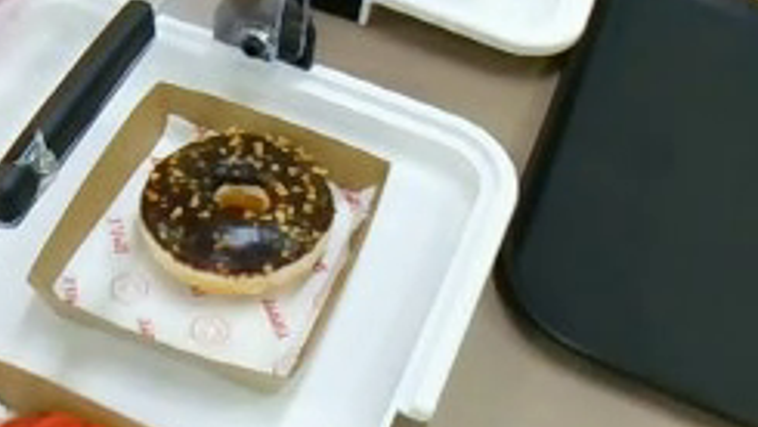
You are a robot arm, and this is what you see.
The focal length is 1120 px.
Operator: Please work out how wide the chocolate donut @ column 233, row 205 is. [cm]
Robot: about 9.2 cm
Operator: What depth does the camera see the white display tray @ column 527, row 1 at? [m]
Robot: about 0.664 m
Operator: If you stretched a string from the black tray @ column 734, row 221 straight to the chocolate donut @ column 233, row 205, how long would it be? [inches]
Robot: about 11.5 in
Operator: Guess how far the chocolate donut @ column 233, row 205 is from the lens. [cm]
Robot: about 53.1 cm
